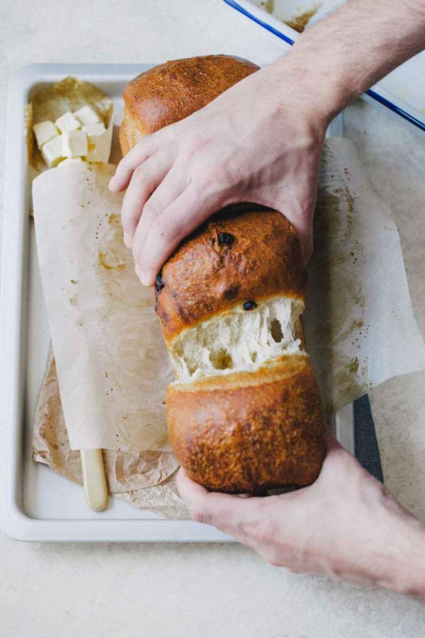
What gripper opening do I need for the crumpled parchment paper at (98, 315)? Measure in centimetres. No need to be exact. about 7 cm
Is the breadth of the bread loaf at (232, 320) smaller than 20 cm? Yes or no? yes
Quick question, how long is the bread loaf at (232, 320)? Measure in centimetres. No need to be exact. about 27 cm
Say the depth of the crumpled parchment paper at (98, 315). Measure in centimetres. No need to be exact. about 73 cm
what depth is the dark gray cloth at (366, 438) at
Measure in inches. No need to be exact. about 30 in
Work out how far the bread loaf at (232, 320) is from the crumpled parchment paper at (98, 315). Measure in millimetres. about 119 mm
